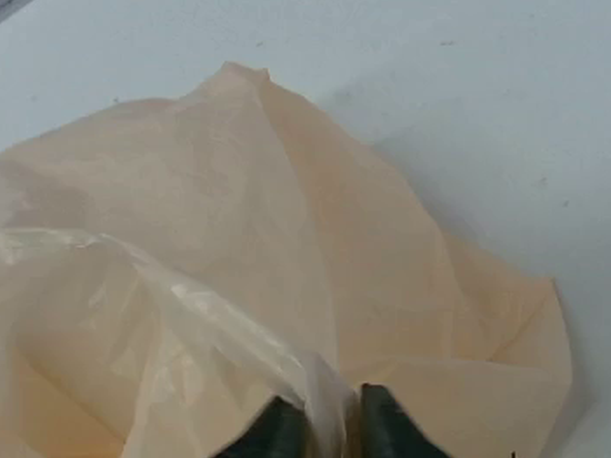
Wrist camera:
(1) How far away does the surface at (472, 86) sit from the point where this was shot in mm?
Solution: 372 millimeters.
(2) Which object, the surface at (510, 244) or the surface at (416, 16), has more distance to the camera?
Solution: The surface at (416, 16).
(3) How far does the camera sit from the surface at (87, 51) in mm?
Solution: 500 millimeters.
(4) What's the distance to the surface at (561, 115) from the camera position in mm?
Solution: 345 millimeters.
